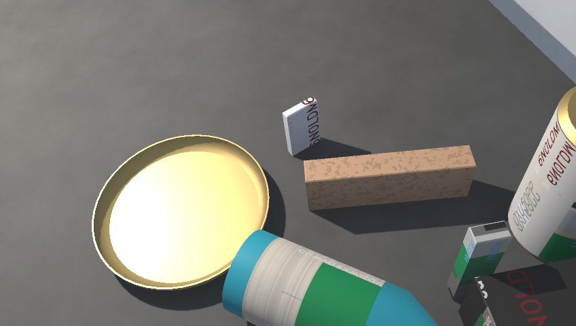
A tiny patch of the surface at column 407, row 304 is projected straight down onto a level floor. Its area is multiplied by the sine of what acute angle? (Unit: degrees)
51
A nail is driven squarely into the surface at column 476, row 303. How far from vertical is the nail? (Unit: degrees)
90
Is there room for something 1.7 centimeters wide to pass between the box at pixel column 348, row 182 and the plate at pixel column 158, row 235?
Yes.
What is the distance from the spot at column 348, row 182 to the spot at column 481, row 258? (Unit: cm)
11.0
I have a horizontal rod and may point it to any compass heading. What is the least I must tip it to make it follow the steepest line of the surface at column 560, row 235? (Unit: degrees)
90
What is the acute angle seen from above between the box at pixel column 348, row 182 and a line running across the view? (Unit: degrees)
3
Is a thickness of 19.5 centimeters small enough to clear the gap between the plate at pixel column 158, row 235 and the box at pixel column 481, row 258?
No.
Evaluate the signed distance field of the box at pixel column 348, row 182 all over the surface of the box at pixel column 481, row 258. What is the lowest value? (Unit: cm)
6.8
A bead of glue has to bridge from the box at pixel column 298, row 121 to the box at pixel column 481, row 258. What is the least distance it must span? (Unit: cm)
16.0
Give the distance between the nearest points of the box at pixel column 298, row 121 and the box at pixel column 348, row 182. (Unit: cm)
3.7
